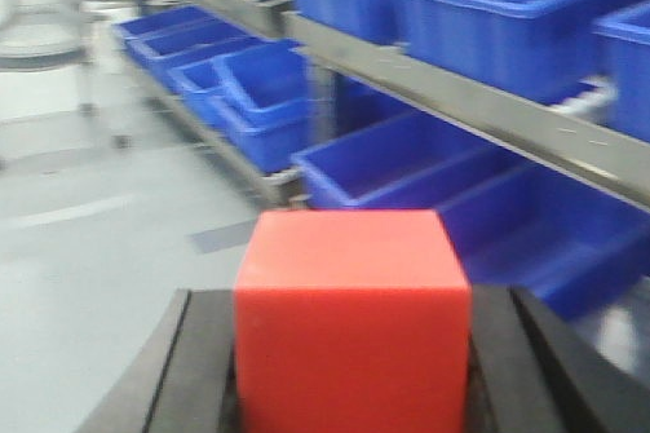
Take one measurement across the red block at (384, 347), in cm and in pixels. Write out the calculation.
Actual size ≈ 3.4 cm
Opposite edges: (235, 347), (468, 347)
Apparent size = 468 − 235 = 233 px
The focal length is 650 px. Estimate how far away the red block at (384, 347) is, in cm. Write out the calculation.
Distance from the camera = focal length × actual size ÷ apparent size = 650 × 3.4 ÷ 233 = 9.5 cm
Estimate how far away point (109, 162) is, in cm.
257.9
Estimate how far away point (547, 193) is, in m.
1.58
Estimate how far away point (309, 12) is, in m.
1.56
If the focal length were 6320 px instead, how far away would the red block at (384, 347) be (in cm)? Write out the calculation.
Distance from the camera = focal length × actual size ÷ apparent size = 6320 × 3.4 ÷ 233 = 92.2 cm
